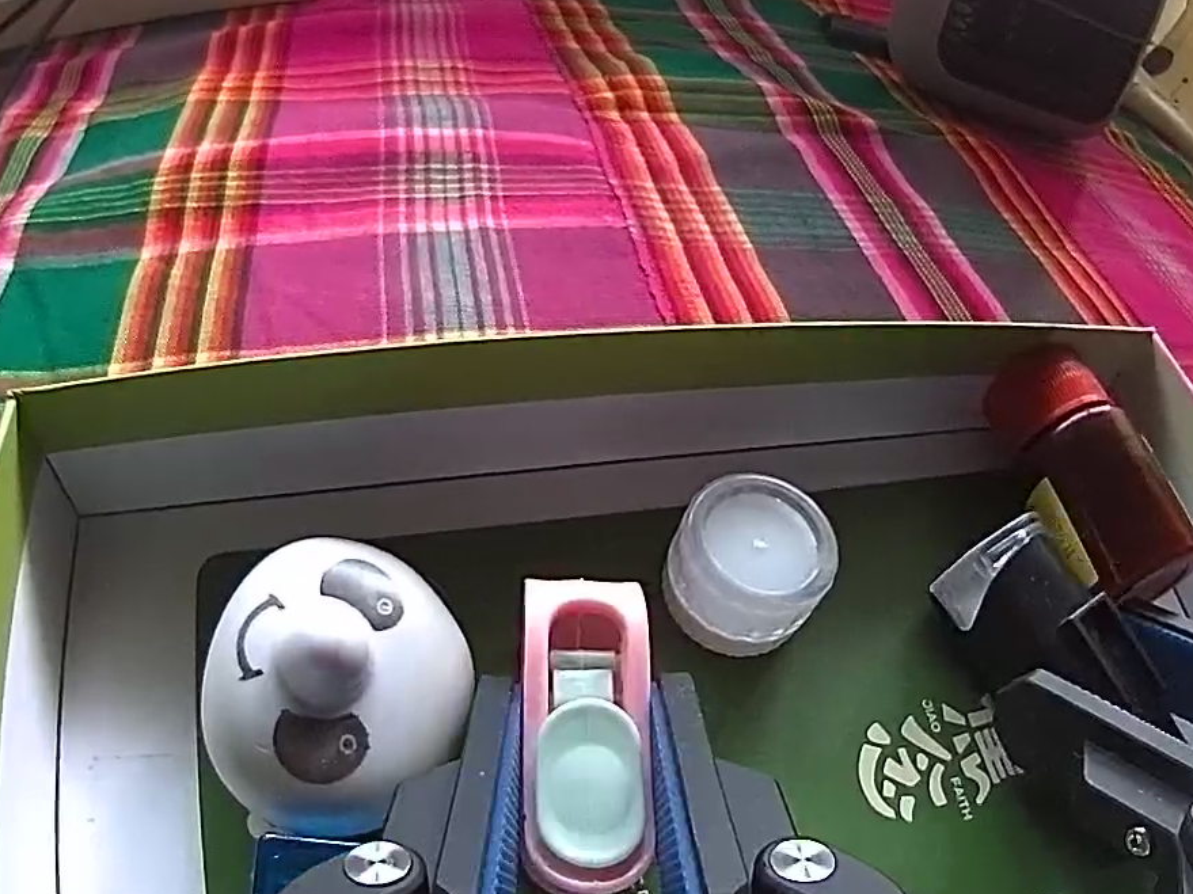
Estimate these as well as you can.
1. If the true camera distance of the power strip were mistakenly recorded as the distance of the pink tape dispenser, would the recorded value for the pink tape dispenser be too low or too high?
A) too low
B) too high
B) too high
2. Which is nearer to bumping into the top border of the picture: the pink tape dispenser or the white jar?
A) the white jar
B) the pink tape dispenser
A) the white jar
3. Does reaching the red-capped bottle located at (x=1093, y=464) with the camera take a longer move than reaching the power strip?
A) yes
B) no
B) no
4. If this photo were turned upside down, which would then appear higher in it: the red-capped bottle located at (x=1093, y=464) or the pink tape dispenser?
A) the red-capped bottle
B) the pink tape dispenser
B) the pink tape dispenser
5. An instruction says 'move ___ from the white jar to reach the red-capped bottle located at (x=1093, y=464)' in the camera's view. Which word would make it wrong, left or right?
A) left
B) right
A) left
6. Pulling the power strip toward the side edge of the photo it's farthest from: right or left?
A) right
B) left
A) right
